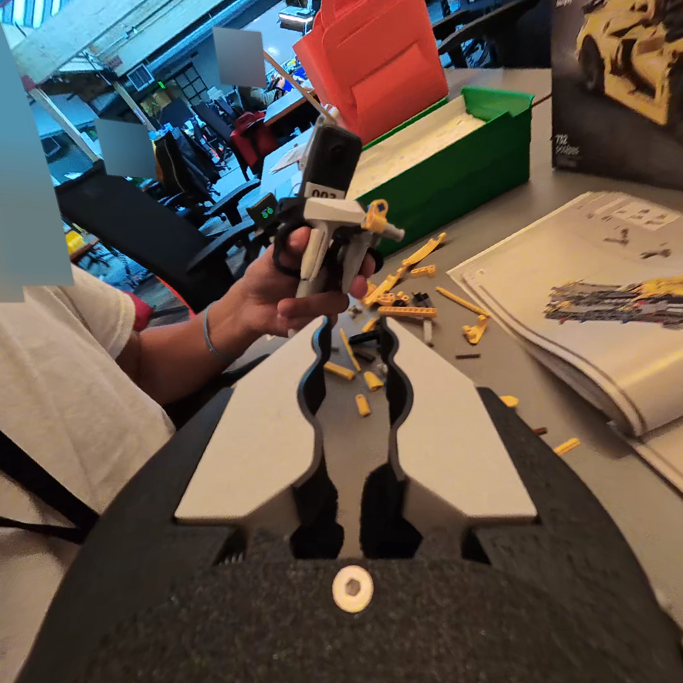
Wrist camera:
1. Find the distance between the green bin seen at (449, 171) and the camera.
44.7 centimetres
2. Judge whether the orange bag seen at (370, 53) lies more than 50 centimetres away from the camera.
Yes
3. How far from the camera would you say the spot at (475, 138) is?
42.6 centimetres
4. Could you estimate how far the manual seen at (610, 301) is from the camera?
26.7 centimetres
5. What's the z-distance of the spot at (69, 307) from the camera?
35.7 centimetres
6. Check whether the distance from the camera to the spot at (206, 435) is below 16 centimetres.
Yes
7. Which object lies further away from the lens, the spot at (519, 270) or the spot at (272, 524)?
The spot at (519, 270)
8. Depth reading at the spot at (660, 68)?
30.1 centimetres
